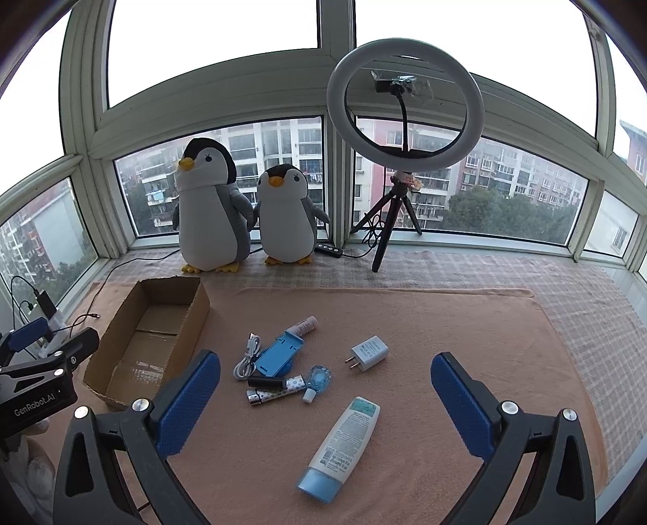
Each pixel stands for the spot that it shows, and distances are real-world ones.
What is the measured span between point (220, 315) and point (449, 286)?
1.533 ft

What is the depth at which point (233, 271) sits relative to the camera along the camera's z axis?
536mm

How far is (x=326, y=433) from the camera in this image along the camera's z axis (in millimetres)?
271

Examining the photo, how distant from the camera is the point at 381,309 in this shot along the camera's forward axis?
1.445 ft

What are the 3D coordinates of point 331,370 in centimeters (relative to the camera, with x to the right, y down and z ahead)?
(0.9, 13.0, 34.6)

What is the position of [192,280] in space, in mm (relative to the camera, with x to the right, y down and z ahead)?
(-246, -1, 417)

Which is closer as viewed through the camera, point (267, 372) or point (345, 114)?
point (267, 372)

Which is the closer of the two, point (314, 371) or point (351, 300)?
point (314, 371)

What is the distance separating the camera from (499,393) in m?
0.286

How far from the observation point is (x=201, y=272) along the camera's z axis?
54.1 cm

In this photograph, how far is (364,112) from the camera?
0.415m

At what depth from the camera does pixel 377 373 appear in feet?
1.113

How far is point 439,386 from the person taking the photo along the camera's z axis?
0.095m

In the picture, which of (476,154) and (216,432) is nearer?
(216,432)

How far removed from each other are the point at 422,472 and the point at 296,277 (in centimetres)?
42.2

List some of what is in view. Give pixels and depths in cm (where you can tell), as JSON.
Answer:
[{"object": "coiled white cable", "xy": [246, 359]}, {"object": "small blue round bottle", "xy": [319, 379], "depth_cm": 32.0}, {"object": "blue phone stand", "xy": [280, 356], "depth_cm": 34.5}, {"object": "blue cap", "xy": [320, 485], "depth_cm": 19.7}, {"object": "pink-capped tube", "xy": [303, 324], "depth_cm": 39.2}, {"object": "empty cardboard box", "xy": [149, 343], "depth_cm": 36.5}]

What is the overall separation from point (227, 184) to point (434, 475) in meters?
0.614

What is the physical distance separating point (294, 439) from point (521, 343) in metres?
0.423
